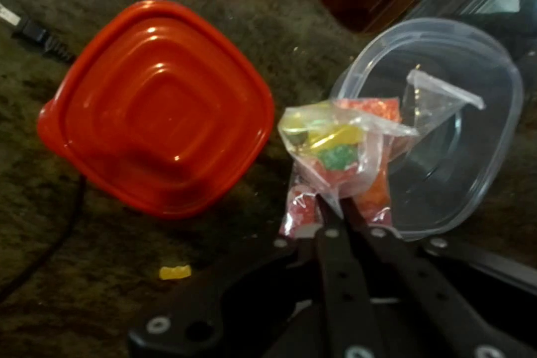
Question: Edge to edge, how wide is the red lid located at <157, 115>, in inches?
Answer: 6.1 inches

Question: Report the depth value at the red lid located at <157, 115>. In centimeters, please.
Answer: 29.8 centimeters

